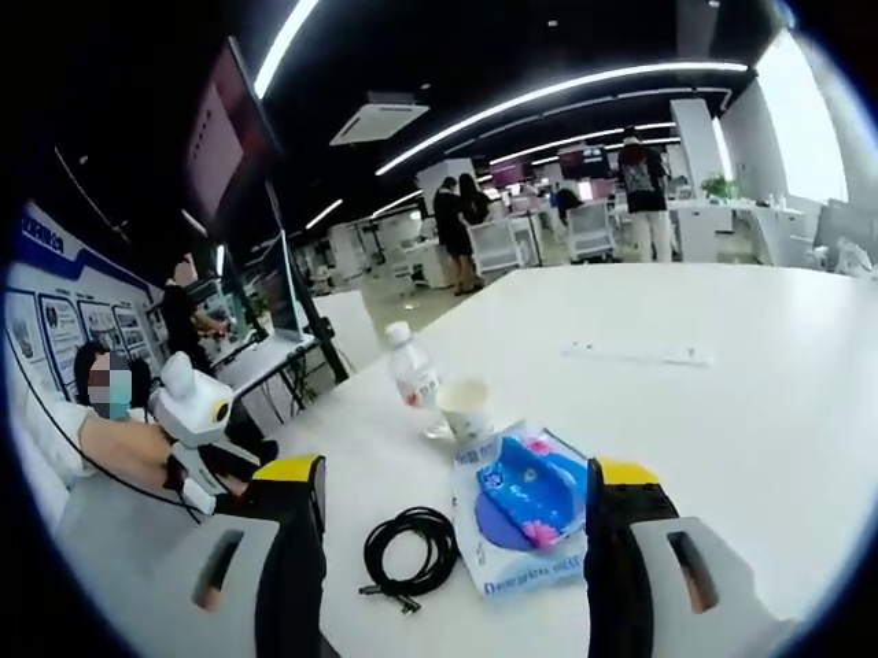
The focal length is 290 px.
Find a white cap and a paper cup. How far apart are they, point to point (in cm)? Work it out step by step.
White cap: at (398, 332), depth ≈ 37.2 cm
Paper cup: at (461, 400), depth ≈ 35.8 cm
Difference in the image plane ≈ 11.9 cm
Depth difference = 37.2 - 35.8 = 1.4 cm
Straight-line distance = √(difference in the image plane² + depth difference²) = √(11.9² + 1.4²) = 12.0 cm
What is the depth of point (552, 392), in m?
0.430
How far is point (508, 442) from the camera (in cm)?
29.3
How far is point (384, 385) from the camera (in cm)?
62.0
